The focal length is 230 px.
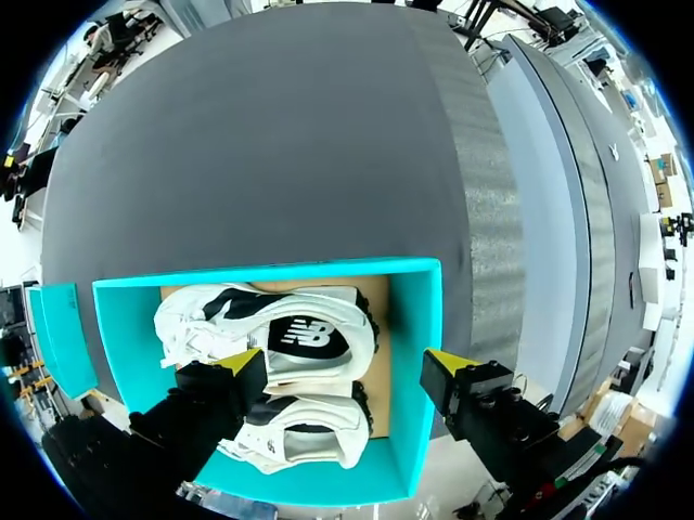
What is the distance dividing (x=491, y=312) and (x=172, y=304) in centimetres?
45.4

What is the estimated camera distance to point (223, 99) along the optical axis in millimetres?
274

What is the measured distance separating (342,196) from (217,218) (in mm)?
177

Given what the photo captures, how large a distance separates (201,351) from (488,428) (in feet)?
0.809

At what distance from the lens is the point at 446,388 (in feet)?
0.256

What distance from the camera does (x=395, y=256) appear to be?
0.290 meters

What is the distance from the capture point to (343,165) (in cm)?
28.5

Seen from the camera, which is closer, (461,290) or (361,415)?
(361,415)

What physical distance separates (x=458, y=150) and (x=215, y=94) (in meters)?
0.425

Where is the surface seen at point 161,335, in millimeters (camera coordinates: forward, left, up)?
(220, 243, -92)

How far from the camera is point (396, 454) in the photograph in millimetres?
244

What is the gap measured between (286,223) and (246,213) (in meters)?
0.059

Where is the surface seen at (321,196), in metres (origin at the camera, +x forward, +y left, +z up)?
(0.285, 0.031, 0.089)

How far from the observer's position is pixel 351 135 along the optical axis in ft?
0.931

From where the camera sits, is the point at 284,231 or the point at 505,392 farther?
the point at 284,231

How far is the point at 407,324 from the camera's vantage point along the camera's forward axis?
0.719ft

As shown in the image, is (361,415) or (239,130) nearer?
(361,415)

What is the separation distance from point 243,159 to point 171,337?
257 millimetres

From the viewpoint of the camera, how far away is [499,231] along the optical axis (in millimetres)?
298

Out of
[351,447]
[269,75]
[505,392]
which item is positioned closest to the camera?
[505,392]

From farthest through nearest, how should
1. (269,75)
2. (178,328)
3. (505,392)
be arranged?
(269,75) → (178,328) → (505,392)

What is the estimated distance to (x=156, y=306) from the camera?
267 millimetres

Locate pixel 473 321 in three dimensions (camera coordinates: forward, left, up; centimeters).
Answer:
(30.1, -19.3, -8.4)
